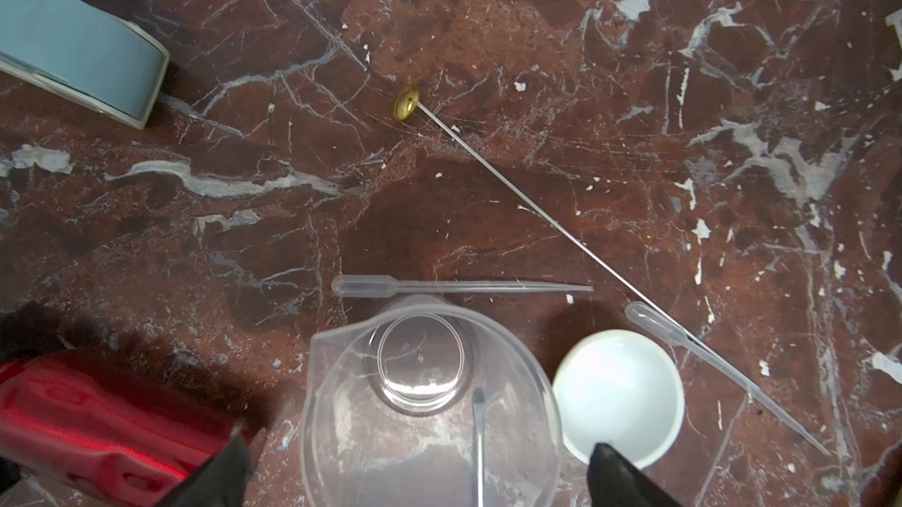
### Check which is nearer my gripper tips — the blue-grey stapler at <26, 26> or the small white round dish at <620, 398>.
The small white round dish.

### How far is the thin metal rod at <506, 182> from the tool's pointing line, up or down, in the wrist camera image (centimeters)?
4.0 cm up.

### is the gripper right of the red bottle at <96, 425>
(yes/no)
Yes.

### How far forward along the gripper's pointing direction does the thin metal rod at <506, 182> sit relative to the gripper's fingertips (centimeters)?
Roughly 12.8 cm.

### tcp to the red bottle at <96, 425> along the approach axis, how far
(Unit: centimeters)
Roughly 4.8 cm.

### How far do I shift left or right to line up with the thin metal rod at <506, 182> (centimeters)?
5.2 cm right.

